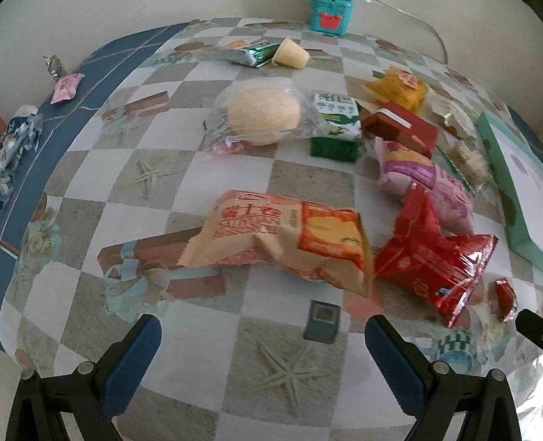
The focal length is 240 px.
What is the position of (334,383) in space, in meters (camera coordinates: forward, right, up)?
(0.113, 0.038, -0.093)

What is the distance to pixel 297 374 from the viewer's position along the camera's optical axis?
11.6 centimetres

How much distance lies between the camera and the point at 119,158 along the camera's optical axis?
0.628ft

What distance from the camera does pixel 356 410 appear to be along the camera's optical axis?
0.339 feet

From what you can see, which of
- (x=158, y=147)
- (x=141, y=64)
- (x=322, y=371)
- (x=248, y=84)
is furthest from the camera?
(x=141, y=64)

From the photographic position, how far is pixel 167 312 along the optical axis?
13.1 cm

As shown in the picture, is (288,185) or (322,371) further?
(288,185)

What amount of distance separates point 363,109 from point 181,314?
0.26 meters

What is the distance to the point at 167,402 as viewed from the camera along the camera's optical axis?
10.2 centimetres

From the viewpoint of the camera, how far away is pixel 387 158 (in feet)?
0.53

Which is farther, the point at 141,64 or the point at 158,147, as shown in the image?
the point at 141,64

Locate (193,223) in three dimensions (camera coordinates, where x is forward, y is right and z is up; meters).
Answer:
(0.161, -0.054, -0.001)

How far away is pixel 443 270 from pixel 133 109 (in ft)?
1.07

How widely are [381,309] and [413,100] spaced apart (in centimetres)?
22.5

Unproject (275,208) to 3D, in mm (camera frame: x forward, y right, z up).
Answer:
(128, 2, 6)

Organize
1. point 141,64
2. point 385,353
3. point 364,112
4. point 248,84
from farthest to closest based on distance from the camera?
point 141,64
point 364,112
point 248,84
point 385,353

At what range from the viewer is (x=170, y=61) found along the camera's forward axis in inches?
11.34

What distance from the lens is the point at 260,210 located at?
125mm

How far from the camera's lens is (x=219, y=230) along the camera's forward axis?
12.2cm

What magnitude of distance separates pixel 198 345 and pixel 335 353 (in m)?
0.08

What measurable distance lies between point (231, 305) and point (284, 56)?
282 mm

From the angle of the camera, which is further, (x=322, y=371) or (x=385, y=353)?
(x=322, y=371)

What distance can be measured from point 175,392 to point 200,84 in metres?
0.30
